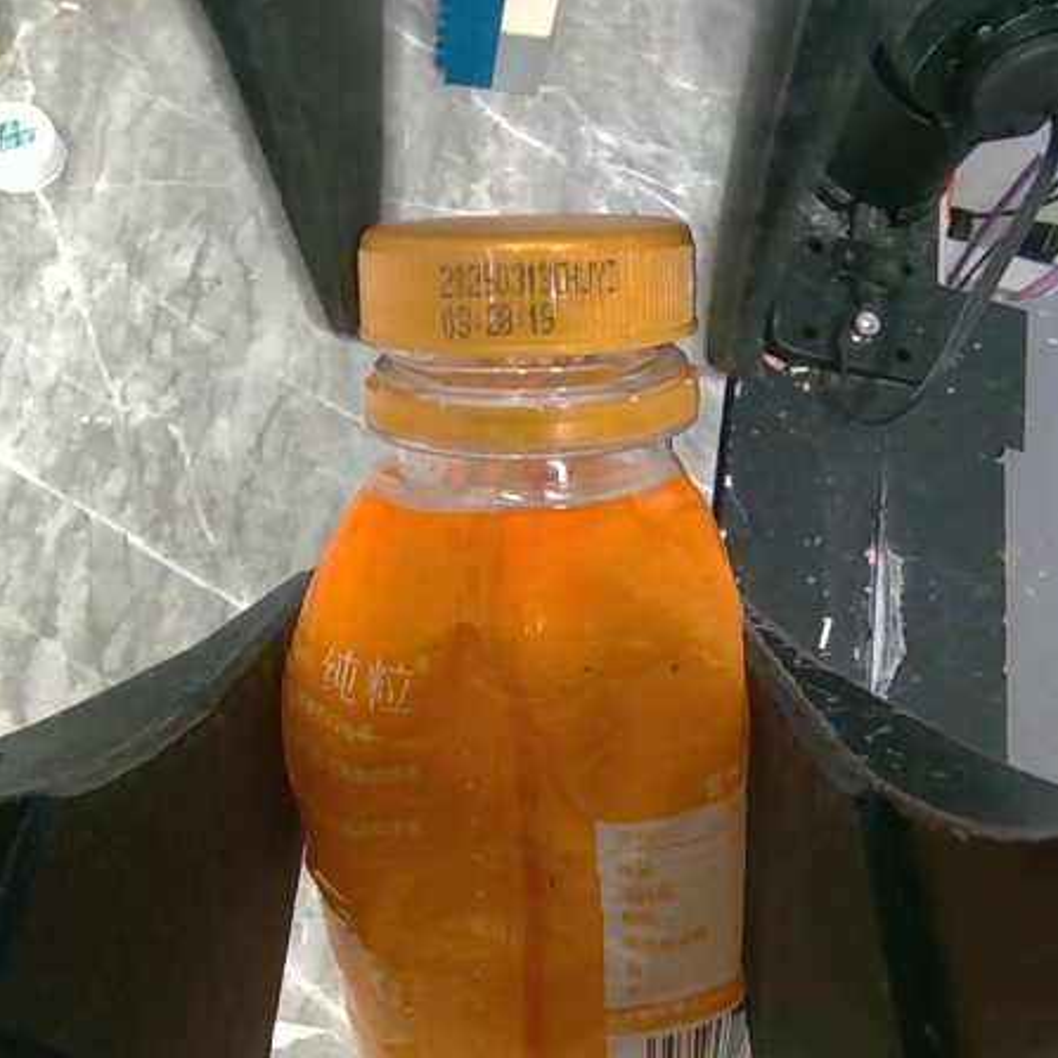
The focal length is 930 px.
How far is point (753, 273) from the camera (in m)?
0.10
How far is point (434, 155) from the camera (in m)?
0.37
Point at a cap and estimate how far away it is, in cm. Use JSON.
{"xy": [15, 147], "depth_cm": 32.5}
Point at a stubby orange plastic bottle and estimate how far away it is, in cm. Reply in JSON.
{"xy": [514, 713], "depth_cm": 9.7}
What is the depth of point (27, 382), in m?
0.31
